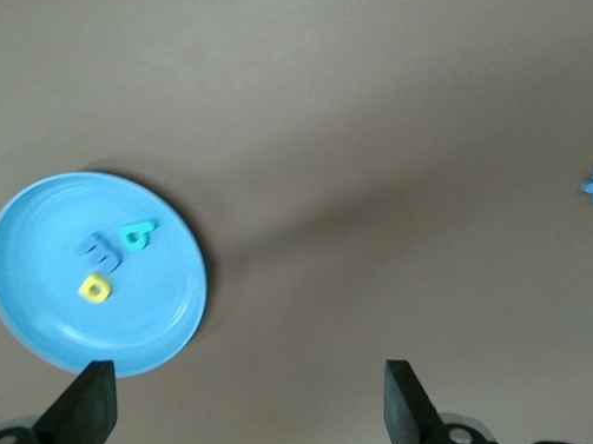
In which direction and by how much should the end effector translate sideways to align with the blue plate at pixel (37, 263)?
[A] right by 8 inches
[B] left by 8 inches
[B]
In the direction the gripper is pointing, how far off is the blue plate?
[A] 6 inches
[B] 10 inches
[B]
